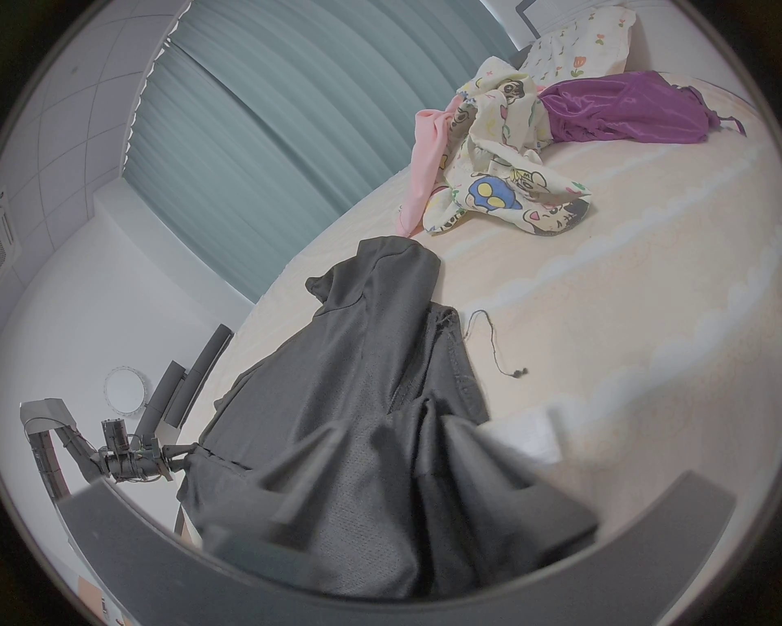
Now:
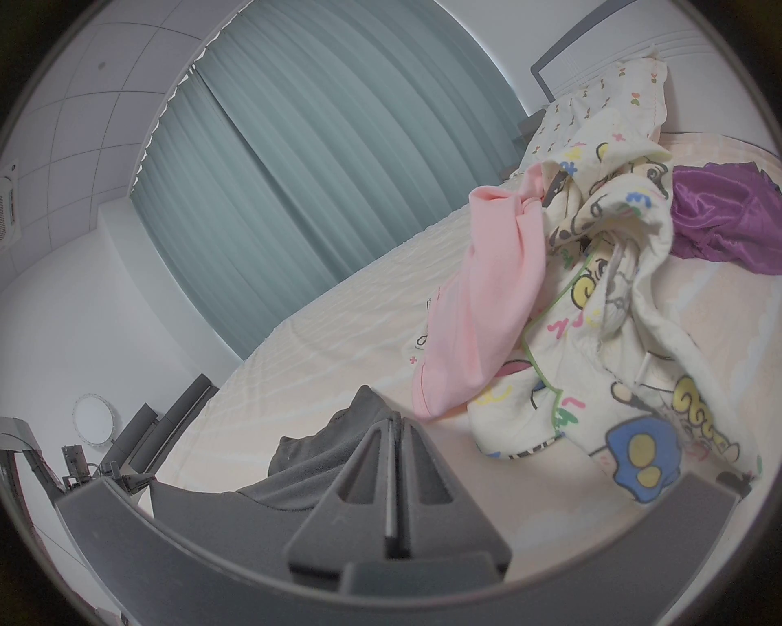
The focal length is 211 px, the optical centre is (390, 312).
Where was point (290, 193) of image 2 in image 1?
[286, 137]
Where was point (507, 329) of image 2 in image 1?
[429, 166]
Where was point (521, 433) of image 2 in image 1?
[445, 216]
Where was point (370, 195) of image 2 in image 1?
[365, 130]
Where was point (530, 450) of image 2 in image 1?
[449, 221]
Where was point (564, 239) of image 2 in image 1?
[454, 126]
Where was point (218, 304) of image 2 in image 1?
[227, 256]
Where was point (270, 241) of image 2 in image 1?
[271, 187]
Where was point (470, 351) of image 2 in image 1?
[416, 182]
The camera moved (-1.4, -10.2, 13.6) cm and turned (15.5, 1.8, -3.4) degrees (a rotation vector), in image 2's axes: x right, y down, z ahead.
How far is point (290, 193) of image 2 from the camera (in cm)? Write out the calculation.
In image 1: (286, 137)
Lens distortion: too large to triangulate
Depth by eye ≈ 123.3 cm
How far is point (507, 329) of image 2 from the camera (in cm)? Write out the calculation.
In image 1: (429, 166)
Lens distortion: too large to triangulate
Depth by eye ≈ 9.3 cm
